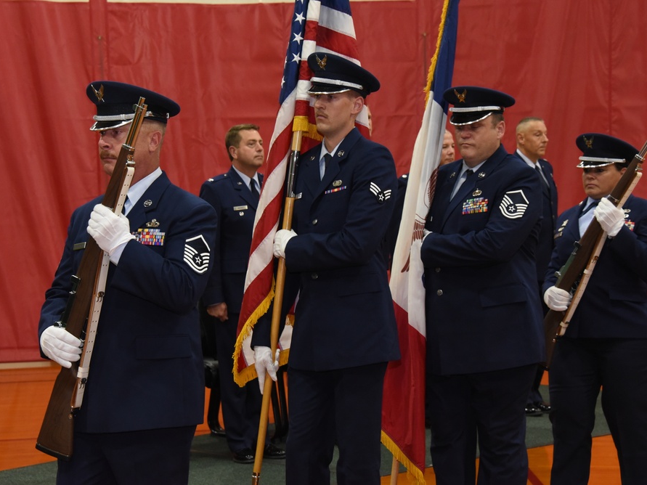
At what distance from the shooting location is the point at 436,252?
118 inches

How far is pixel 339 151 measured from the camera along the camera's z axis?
9.24 ft

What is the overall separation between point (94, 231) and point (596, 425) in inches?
150

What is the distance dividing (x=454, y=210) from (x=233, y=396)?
178cm

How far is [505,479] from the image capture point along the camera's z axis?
9.72ft

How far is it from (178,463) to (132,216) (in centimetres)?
64

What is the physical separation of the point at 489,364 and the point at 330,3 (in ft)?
4.84

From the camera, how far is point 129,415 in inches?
82.8

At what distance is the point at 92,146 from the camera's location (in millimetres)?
6787

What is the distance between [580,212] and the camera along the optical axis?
137 inches

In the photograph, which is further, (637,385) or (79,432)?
(637,385)

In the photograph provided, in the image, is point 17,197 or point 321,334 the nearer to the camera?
point 321,334

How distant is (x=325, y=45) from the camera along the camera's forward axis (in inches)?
128

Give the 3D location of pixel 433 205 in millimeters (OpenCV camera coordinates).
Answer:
(420, -142, 3271)

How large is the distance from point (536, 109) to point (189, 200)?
208 inches

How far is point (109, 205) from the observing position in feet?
6.93

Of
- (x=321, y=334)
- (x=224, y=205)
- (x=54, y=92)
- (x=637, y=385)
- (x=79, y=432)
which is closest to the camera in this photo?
(x=79, y=432)

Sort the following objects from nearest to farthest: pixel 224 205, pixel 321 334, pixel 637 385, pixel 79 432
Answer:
pixel 79 432 < pixel 321 334 < pixel 637 385 < pixel 224 205

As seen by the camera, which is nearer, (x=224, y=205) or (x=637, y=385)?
(x=637, y=385)

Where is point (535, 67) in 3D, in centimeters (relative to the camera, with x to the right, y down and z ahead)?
(174, -144, 704)

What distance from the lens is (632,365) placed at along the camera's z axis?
323 centimetres

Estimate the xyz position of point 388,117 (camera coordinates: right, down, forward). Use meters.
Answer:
(0.52, -1.02, 6.97)

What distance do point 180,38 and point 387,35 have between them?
1.66 metres
